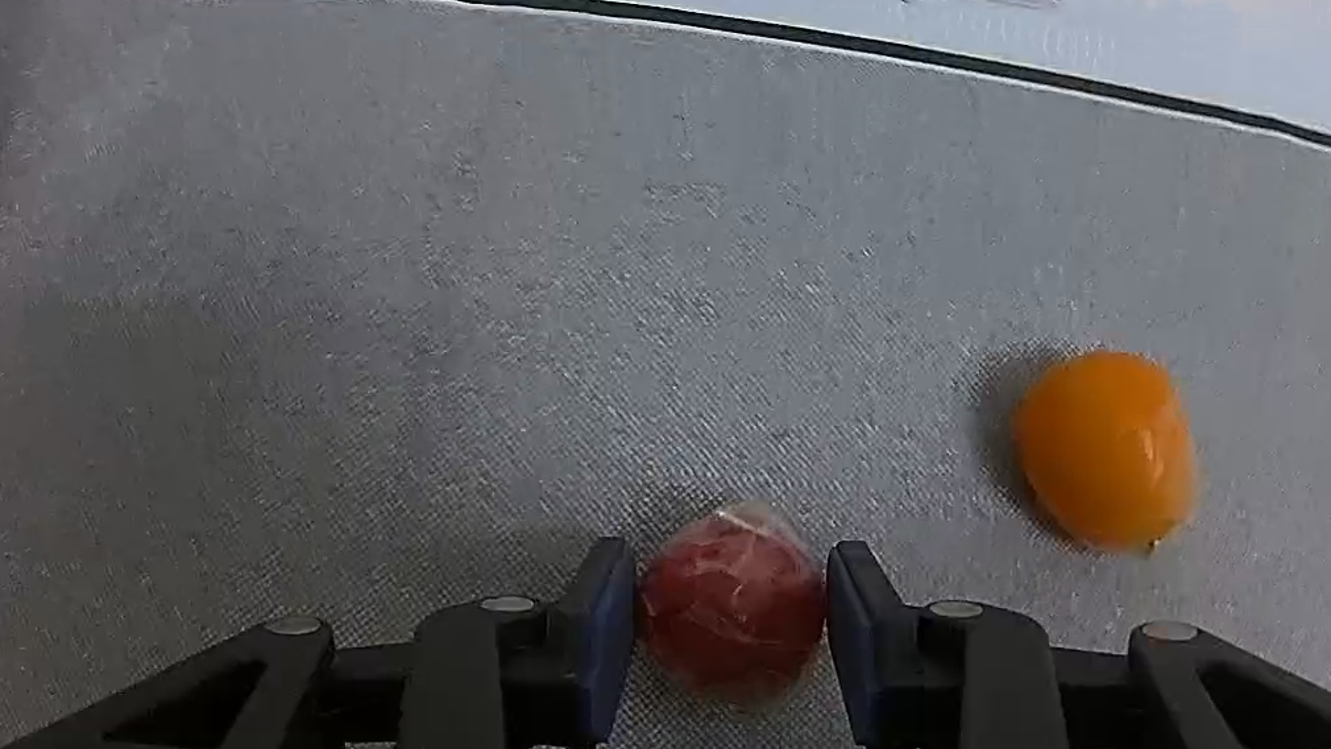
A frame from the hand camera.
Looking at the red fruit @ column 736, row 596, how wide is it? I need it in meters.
0.029 m
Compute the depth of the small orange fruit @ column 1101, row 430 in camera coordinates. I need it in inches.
6.9 in
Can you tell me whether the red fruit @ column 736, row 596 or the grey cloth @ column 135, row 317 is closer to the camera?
the red fruit
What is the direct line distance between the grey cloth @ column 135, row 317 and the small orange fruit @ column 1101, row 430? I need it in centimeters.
19.7 cm
